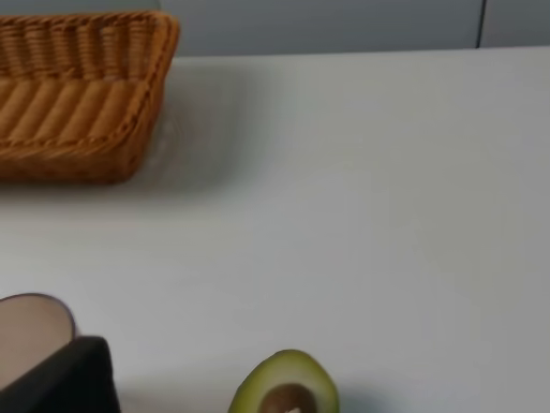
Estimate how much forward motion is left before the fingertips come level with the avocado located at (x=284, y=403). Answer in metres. 0.194 m
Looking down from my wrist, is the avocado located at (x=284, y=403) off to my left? Yep
